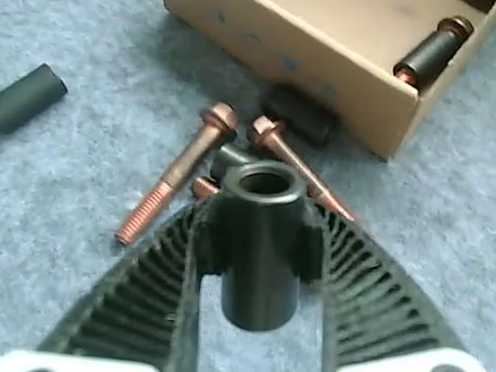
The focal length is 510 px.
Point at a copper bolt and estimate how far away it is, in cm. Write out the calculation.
Position in the image: (218, 118)
Edges: (114, 235), (231, 108)
Span in the image = √((231 - 114)² + (235 - 108)²) = 173 px
Physical span ≈ 7.4 cm
Depth = focal length × physical span / span in the image = 510 × 7.4 / 173 = 21.8 cm
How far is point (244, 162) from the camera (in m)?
0.223
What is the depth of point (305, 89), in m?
0.246
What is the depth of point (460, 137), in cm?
25.4
